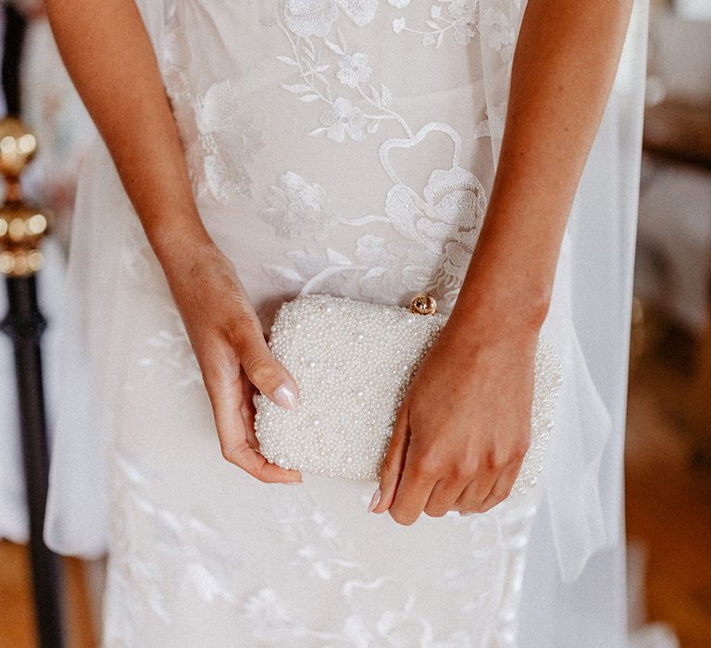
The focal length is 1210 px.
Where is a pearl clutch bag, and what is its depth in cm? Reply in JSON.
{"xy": [366, 386], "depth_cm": 69.4}
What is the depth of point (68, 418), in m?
0.933
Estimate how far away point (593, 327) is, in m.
0.830
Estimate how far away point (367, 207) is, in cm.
73.4
